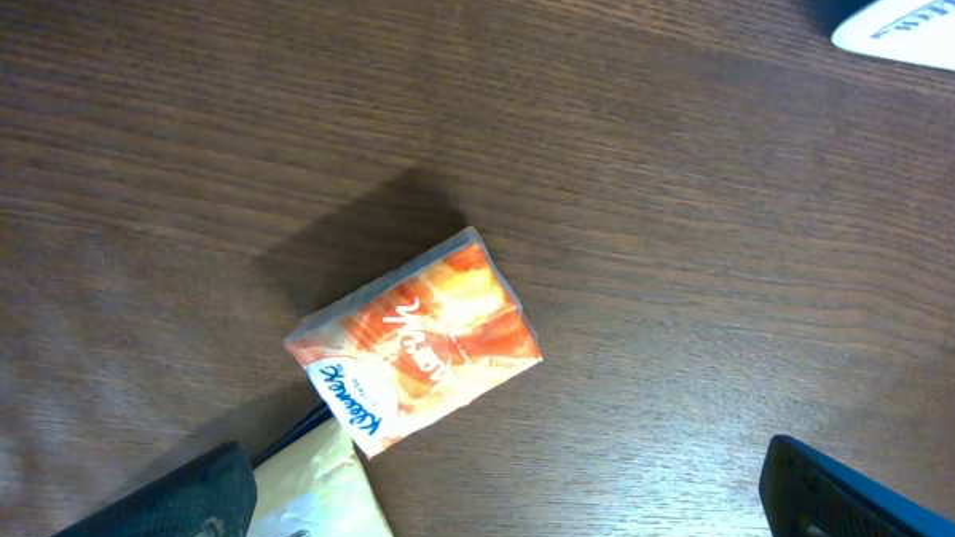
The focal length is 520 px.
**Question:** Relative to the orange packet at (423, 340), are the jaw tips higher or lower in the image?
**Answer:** The jaw tips are lower in the image.

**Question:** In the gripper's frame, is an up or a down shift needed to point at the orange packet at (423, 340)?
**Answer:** It's down in the gripper's frame.

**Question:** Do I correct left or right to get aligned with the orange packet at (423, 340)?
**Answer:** Easy: left.

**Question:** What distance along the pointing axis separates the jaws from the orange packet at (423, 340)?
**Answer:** About 0.076 meters, forward only.

